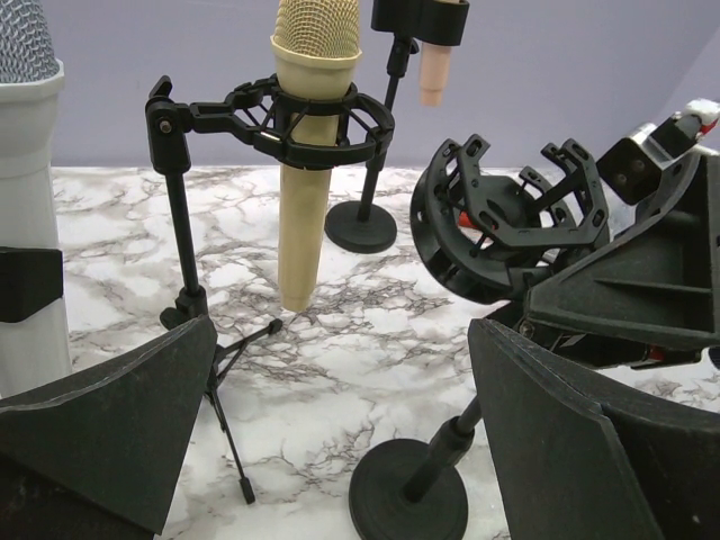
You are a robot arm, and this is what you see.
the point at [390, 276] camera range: 24.0 inches
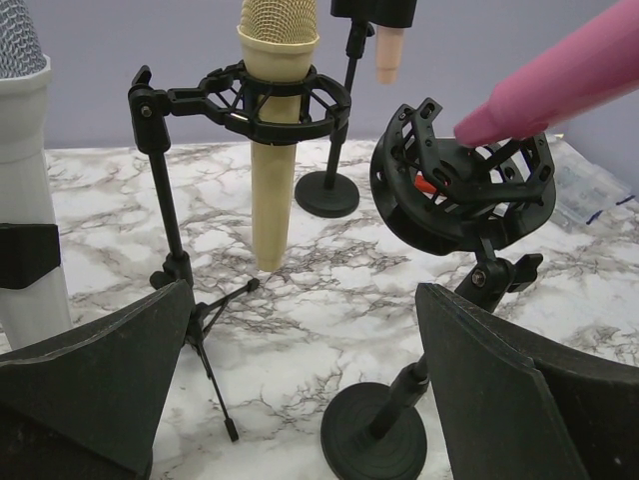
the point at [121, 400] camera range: 3.8 inches
